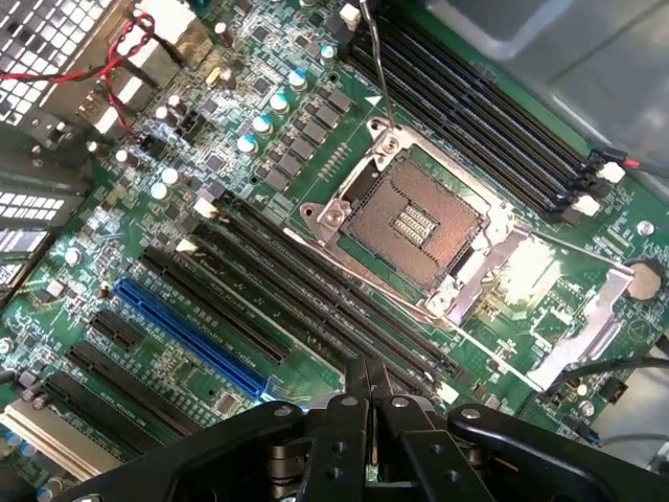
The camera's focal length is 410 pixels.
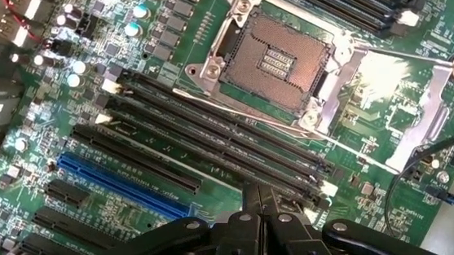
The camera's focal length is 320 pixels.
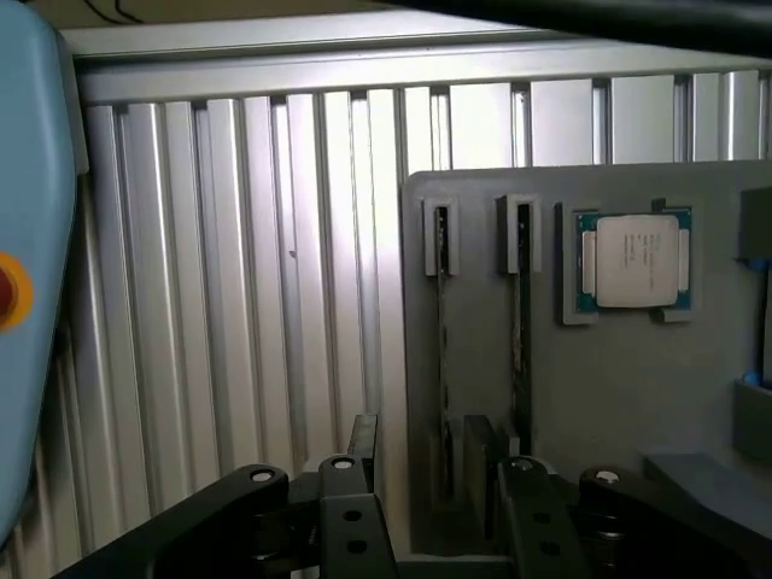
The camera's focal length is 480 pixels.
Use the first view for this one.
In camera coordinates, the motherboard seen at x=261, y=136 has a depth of 213 millimeters.
